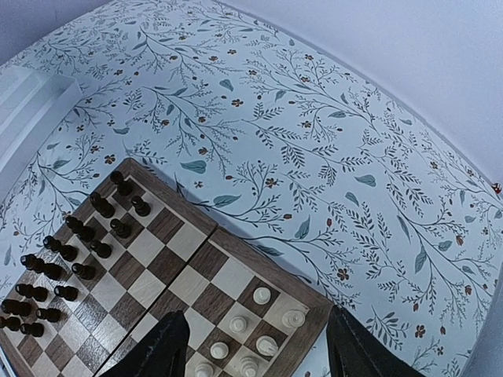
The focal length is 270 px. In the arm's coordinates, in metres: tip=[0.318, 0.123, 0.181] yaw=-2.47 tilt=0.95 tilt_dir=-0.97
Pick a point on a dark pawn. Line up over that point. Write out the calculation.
Dark pawn: pixel (102, 249)
Where the gripper would land: (243, 323)
Gap right in the picture ≈ -0.140 m
Gap up in the picture ≈ 0.062 m
Picture right, in the arm's axes = (cos(yaw), sin(yaw)) = (cos(-2.47), sin(-2.47)) = (-0.783, -0.622)
Picture up, in the arm's axes = (-sin(yaw), cos(yaw)) = (0.622, -0.783)
Move = gap right × picture right + gap up × picture up = -0.140 × (-0.783, -0.622) + 0.062 × (0.622, -0.783) = (0.148, 0.039) m
Target = tip + move = (0.318, 0.123) + (0.148, 0.039) = (0.466, 0.162) m
Distance to move = √(0.148² + 0.039²) = 0.153 m
Lined up already (within 0.02 m)? 0.153 ≥ 0.02, so no
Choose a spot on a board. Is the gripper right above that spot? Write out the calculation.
Board: pixel (177, 262)
Where the gripper would land: (243, 323)
Gap right in the picture ≈ -0.063 m
Gap up in the picture ≈ 0.057 m
Picture right, in the arm's axes = (cos(yaw), sin(yaw)) = (cos(-2.47), sin(-2.47)) = (-0.783, -0.622)
Picture up, in the arm's axes = (-sin(yaw), cos(yaw)) = (0.622, -0.783)
Move = gap right × picture right + gap up × picture up = -0.063 × (-0.783, -0.622) + 0.057 × (0.622, -0.783) = (0.085, -0.005) m
Target = tip + move = (0.318, 0.123) + (0.085, -0.005) = (0.403, 0.118) m
Distance to move = √(0.085² + (-0.005)²) = 0.085 m
Lined up (within 0.02 m)? 0.085 ≥ 0.02, so no
